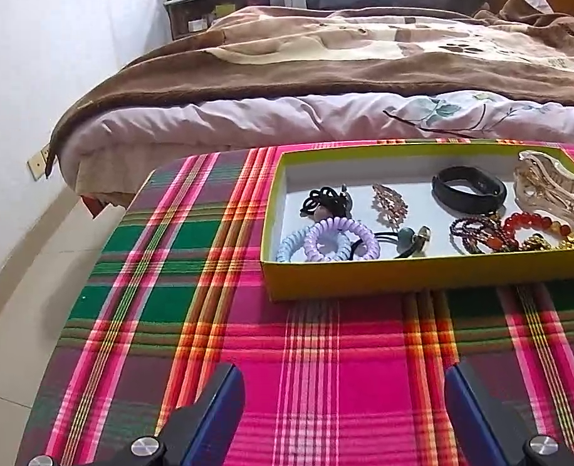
[request] Range to point <108, 309>?
[reply] roughly 10.6 inches
[request] Would point <37, 165> be farther from the viewpoint than point <85, 97>? Answer yes or no.
[reply] yes
[request] Report the point-to-point distance between point <108, 309> and point <410, 329>.
[reply] roughly 8.6 inches
[request] How far away from the viewer does point <487, 27> sit?
[reply] roughly 59.1 inches
